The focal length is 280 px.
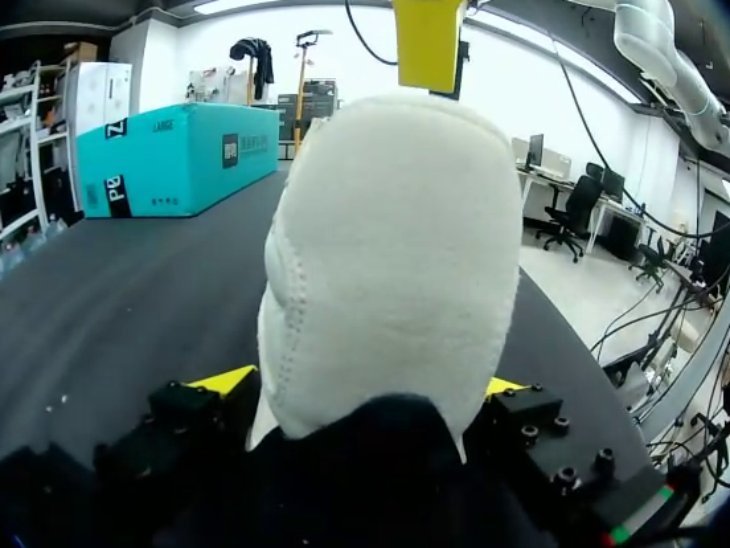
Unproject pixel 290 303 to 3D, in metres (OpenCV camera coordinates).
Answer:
(-0.018, 0.007, 0.065)

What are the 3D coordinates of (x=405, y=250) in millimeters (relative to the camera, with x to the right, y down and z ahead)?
(9, -5, 61)

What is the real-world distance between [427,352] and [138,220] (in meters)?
0.43

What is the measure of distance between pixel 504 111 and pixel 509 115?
0.09m

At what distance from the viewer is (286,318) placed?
0.216ft

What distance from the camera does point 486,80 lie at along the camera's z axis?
2.42 m

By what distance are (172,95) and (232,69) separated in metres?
0.97

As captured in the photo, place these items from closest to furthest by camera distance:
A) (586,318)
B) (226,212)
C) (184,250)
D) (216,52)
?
(184,250), (226,212), (586,318), (216,52)

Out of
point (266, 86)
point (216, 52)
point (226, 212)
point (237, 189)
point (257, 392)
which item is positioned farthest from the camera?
point (216, 52)

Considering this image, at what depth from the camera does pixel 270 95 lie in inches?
89.91

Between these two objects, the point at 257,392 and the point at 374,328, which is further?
the point at 257,392

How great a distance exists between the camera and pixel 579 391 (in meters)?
0.13

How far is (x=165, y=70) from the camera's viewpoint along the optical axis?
2.09 metres

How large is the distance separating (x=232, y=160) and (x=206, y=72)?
345.9 centimetres

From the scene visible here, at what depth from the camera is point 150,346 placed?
0.415ft

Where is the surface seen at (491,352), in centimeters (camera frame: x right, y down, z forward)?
(3.4, 2.1, 6.7)

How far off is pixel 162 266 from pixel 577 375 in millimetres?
343

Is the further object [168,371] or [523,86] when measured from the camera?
[523,86]

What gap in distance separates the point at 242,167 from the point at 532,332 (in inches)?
19.67

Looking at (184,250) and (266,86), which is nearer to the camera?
(184,250)

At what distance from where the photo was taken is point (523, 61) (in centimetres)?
222.1

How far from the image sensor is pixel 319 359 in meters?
0.06

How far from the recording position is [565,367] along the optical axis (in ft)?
0.48
